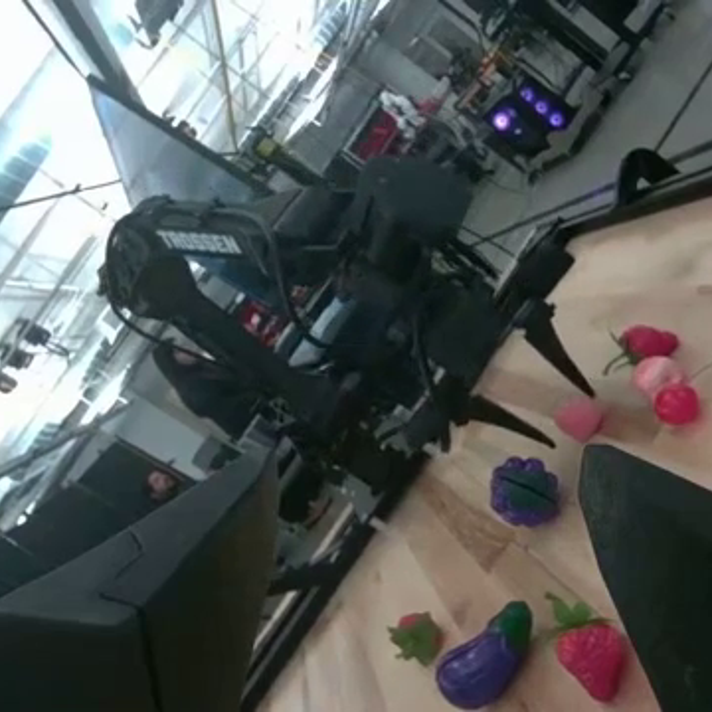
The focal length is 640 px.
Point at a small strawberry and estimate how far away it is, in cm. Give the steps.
Pixel: (590, 645)
Endpoints: (563, 663), (607, 621)
Size in pixels = sqrt((607 - 563)^2 + (663 - 621)^2) = 61 px
Real size ≈ 3.0 cm
Distance = focal length * real size / size in pixels = 640 * 3.0 / 61 = 31.5 cm
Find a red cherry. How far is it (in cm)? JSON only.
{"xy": [677, 404], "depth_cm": 37.7}
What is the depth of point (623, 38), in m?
4.271
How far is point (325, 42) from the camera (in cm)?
458.1
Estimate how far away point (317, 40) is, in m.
4.573
